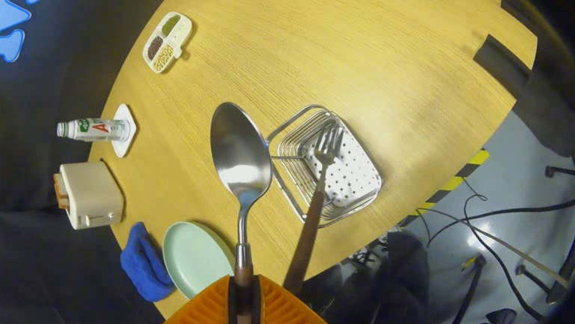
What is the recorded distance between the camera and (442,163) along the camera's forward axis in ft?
0.690

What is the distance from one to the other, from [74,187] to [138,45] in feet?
1.637

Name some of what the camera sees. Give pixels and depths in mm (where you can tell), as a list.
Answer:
- spoon (241,158)
- fork (315,202)
- table (396,31): 224 mm
- plate (197,257): 391 mm
- holder (330,162): 265 mm

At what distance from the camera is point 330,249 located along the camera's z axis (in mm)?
272

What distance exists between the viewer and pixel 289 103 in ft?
0.991

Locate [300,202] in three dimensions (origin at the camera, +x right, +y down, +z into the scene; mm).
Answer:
(16, 56, 295)

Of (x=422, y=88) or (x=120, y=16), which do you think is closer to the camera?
(x=422, y=88)

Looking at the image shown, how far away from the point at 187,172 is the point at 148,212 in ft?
0.659

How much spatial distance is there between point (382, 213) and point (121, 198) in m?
0.614

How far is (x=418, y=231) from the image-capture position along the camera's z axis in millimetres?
788

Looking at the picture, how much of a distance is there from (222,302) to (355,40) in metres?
0.311

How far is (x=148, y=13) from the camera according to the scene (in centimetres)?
49.7

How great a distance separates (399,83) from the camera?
23.1 centimetres

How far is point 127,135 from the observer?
515mm

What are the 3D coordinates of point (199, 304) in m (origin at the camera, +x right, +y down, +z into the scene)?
(-0.039, 0.076, 0.090)

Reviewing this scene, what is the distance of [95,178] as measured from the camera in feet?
1.698

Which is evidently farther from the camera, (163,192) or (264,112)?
(163,192)

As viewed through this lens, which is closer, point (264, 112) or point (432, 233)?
point (264, 112)
